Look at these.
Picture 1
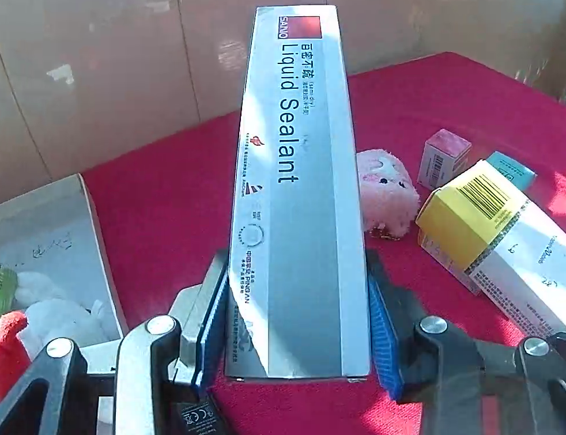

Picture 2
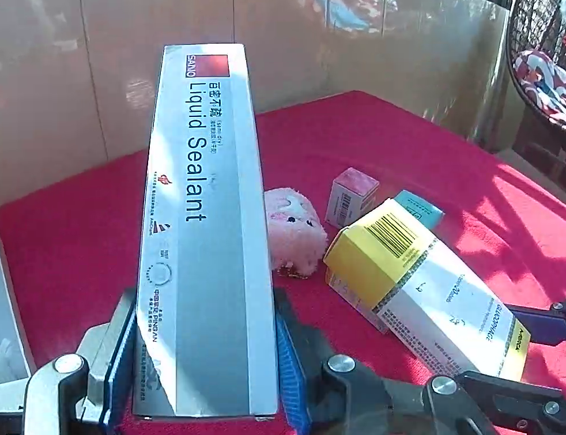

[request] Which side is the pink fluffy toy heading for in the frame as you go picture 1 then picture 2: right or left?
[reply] Left.
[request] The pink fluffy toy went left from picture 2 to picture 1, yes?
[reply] No.
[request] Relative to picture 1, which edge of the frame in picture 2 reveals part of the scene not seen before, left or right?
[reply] Right.
